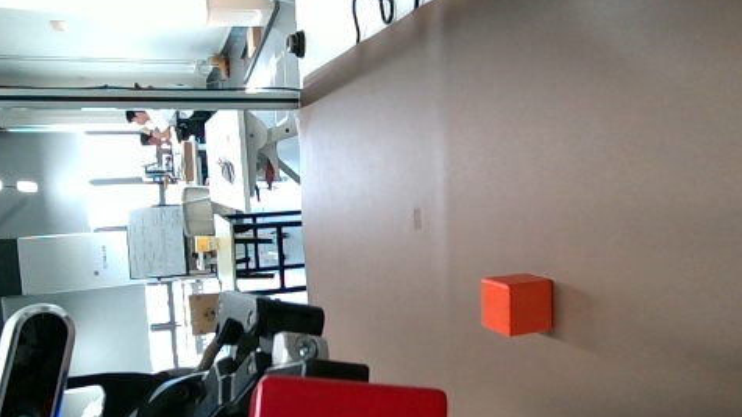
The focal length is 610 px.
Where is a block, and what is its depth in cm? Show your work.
Pixel: (516, 302)
Endpoints: (483, 304), (552, 304)
Span in the image = 552 − 483 = 69 px
True span ≈ 6.5 cm
Distance from the camera = focal length × true span ÷ span in the image = 610 × 6.5 ÷ 69 = 57.5 cm
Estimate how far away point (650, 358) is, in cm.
46.3
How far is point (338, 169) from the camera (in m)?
1.20
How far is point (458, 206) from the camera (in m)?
0.74
